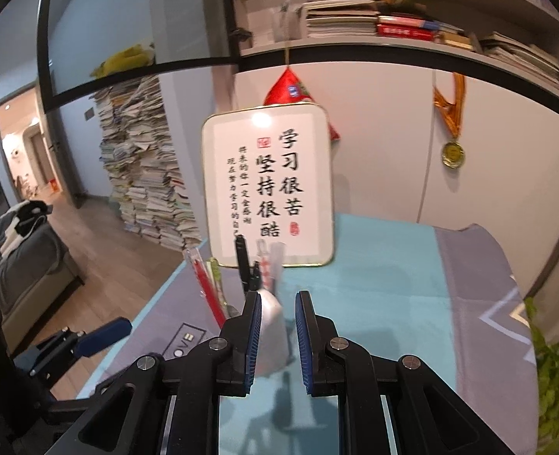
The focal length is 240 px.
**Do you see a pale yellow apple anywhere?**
Nope.

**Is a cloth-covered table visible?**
Yep.

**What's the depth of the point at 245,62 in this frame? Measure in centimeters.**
55.7 centimetres.

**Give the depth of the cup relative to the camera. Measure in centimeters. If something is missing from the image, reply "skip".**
18.0 centimetres.

